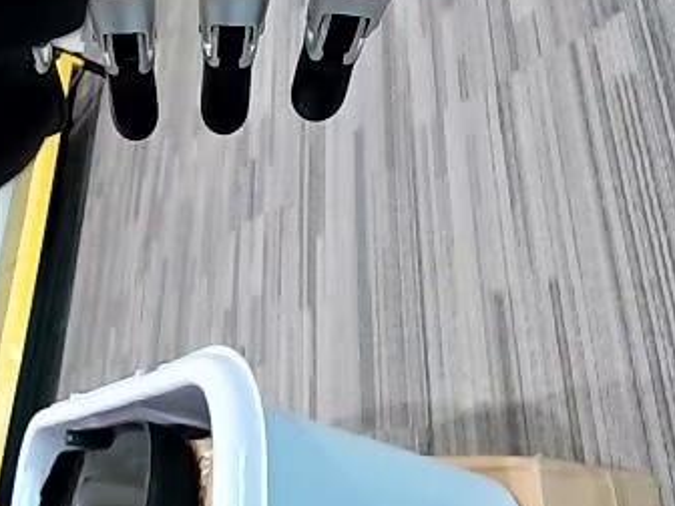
[request] What's the distance to pixel (x=254, y=260) from the camera position? Reply in plain English.
[reply] The depth at pixel (x=254, y=260) is 41.9 inches.
[request] Distance from camera: which is greater, pixel (x=647, y=191) or pixel (x=430, y=384)? Reply in plain English.
[reply] For pixel (x=647, y=191) versus pixel (x=430, y=384), the deeper object is pixel (x=430, y=384).
[request] Depth to pixel (x=234, y=458), please. Reply in plain English.
[reply] Pixel (x=234, y=458) sits 11.7 inches from the camera.
[request] Measure how far pixel (x=667, y=450) and pixel (x=647, y=191) are from each other. Reply in plain English.
[reply] The real-world distance between pixel (x=667, y=450) and pixel (x=647, y=191) is approximately 8.8 inches.
[request] Of pixel (x=667, y=450) and pixel (x=471, y=418), which sits deeper in the scene? Reply in plain English.
[reply] Checking pixel (x=667, y=450) against pixel (x=471, y=418), the farther from the camera turns out to be pixel (x=471, y=418).
